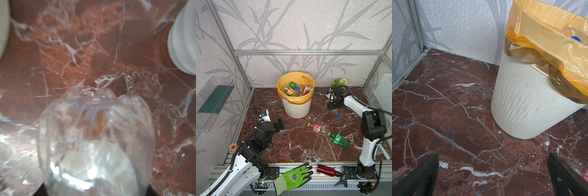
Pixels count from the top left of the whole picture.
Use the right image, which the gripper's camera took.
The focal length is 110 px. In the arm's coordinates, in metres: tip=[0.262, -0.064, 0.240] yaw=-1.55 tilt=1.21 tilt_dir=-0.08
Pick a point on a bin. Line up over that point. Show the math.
Bin: pixel (523, 104)
Where the gripper would land: (467, 189)
Gap right in the picture: about 0.094 m
Gap up in the picture: about 0.130 m
Picture right, in the arm's axes = (cos(yaw), sin(yaw)) = (cos(-1.55), sin(-1.55)) = (0.021, -1.000)
Picture up, in the arm's axes = (-sin(yaw), cos(yaw)) = (1.000, 0.021)
Move = gap right * picture right + gap up * picture up = 0.094 * (0.021, -1.000) + 0.130 * (1.000, 0.021) = (0.132, -0.091) m
Goal = tip + move = (0.262, -0.064) + (0.132, -0.091) = (0.394, -0.155) m
Length of the move = sqrt(0.132^2 + (-0.091)^2) = 0.160 m
Lined up already (within 0.02 m)? 0.160 >= 0.02, so no
